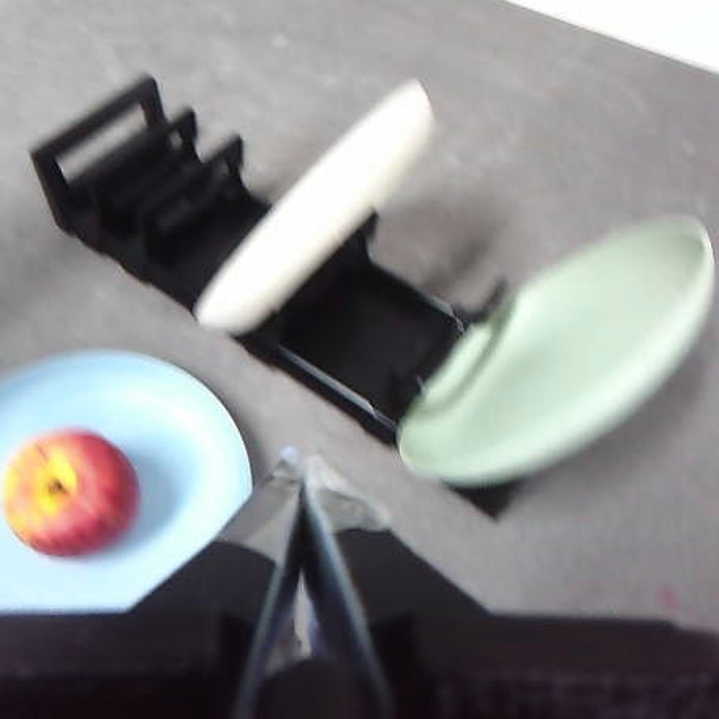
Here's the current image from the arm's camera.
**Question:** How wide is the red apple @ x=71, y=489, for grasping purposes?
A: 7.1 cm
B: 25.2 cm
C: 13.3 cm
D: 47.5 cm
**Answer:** A: 7.1 cm

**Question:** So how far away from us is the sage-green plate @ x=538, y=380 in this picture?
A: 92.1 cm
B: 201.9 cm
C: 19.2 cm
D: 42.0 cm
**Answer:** D: 42.0 cm

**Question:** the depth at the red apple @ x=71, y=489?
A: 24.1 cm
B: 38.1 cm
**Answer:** B: 38.1 cm

